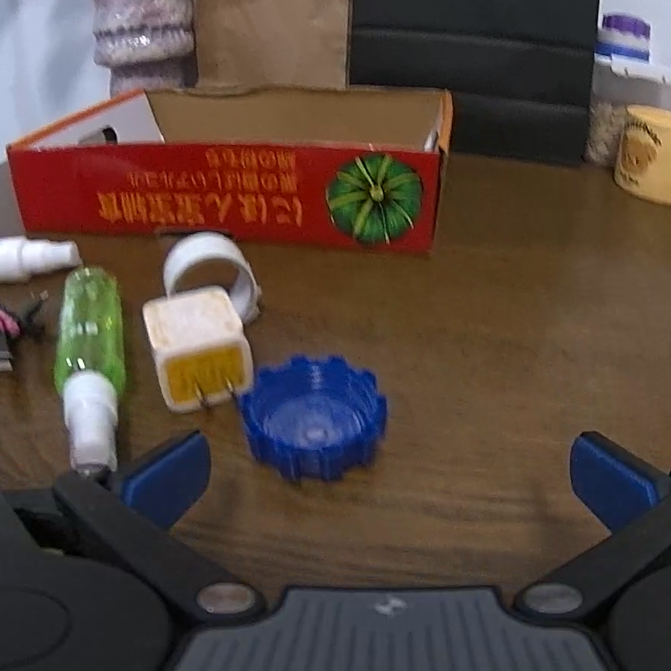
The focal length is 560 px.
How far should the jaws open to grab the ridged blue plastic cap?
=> 5.2 cm
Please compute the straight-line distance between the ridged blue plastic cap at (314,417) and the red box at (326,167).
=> 17.6 cm
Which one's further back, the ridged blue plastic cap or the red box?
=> the red box
